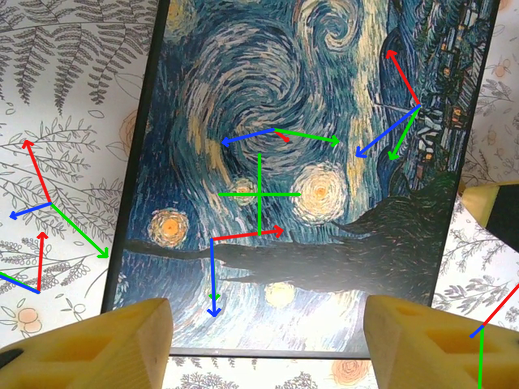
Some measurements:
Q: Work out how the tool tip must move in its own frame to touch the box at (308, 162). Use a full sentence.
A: For the tool tip to get to the box at (308, 162), move it 0.020 m to the right, 0.019 m up and 0.076 m forward.
